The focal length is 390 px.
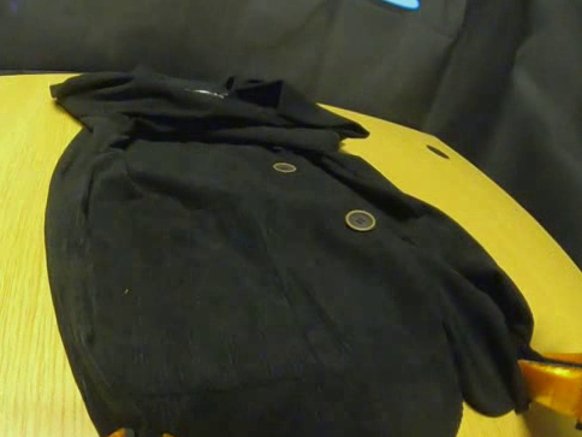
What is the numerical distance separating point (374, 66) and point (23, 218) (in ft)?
2.792

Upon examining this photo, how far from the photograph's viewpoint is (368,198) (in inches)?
13.38

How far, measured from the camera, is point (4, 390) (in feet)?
0.318

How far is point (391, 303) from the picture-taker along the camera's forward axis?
21.9 cm

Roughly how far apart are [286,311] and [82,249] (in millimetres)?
111

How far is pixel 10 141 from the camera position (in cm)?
25.8

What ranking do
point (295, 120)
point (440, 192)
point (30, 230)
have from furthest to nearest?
point (440, 192), point (295, 120), point (30, 230)

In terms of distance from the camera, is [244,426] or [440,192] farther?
[440,192]

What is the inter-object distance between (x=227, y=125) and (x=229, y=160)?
0.057 m

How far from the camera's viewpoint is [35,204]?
19.7 centimetres

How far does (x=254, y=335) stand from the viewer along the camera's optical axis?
165mm

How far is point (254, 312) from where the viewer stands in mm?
176

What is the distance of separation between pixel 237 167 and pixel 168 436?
0.239 metres

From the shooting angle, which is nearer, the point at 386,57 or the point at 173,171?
the point at 173,171

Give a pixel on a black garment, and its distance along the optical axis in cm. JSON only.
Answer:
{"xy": [248, 325], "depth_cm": 16.8}

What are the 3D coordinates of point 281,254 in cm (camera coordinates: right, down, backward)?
(-0.5, 2.4, -22.2)

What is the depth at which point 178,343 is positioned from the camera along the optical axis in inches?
5.77

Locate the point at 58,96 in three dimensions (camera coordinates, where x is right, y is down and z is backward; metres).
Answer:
(-0.231, -0.161, -0.336)
